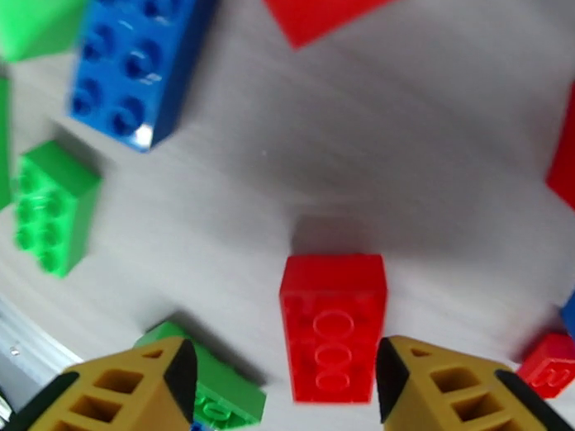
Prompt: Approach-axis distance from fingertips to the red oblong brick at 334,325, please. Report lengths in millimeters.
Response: Something like 10 millimeters.

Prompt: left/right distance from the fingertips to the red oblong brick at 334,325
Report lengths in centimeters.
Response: Estimate: 1.1 centimeters right.

